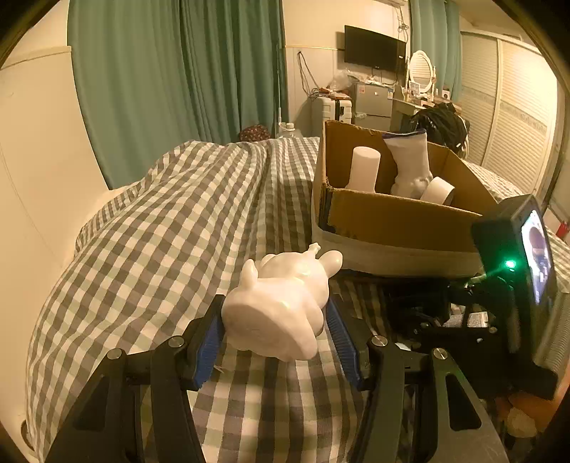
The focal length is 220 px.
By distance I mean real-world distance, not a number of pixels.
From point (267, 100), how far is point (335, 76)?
0.730 metres

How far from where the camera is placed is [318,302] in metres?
0.107

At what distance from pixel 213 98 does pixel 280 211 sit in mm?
2073

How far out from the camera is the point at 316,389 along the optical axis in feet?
0.396

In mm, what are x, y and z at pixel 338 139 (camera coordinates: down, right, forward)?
(-148, 88, 278)

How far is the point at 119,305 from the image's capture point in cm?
11.7

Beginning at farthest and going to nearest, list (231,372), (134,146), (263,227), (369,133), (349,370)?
(134,146) > (369,133) > (263,227) > (231,372) > (349,370)

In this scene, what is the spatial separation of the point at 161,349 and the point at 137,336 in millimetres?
56

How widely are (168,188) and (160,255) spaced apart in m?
0.096

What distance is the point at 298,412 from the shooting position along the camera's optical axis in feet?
0.345

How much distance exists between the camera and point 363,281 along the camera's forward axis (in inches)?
8.59

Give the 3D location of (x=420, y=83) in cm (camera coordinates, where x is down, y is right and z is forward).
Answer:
(-175.2, 157.7, 150.8)

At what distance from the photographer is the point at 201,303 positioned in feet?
0.509

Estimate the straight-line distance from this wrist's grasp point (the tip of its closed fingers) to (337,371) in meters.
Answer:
0.072

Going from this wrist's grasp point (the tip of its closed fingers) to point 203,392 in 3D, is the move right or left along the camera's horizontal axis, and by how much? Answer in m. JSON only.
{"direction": "left", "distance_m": 0.044}

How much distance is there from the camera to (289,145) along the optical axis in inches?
18.58

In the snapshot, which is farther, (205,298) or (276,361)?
(205,298)

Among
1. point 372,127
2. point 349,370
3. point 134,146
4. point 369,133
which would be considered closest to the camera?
point 349,370

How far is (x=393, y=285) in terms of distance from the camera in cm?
20.6

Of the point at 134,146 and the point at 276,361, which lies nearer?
the point at 276,361

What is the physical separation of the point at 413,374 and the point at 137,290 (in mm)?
165

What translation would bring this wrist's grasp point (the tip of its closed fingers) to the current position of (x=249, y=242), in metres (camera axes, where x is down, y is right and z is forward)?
(-0.037, -0.028, 0.094)

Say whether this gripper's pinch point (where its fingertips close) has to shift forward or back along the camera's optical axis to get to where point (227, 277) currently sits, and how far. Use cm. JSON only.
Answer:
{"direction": "forward", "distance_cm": 6.2}

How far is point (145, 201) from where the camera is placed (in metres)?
0.191

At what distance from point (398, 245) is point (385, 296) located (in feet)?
0.223

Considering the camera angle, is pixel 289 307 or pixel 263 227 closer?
pixel 289 307

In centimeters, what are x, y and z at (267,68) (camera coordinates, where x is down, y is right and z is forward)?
(-167.3, -8.6, 160.6)
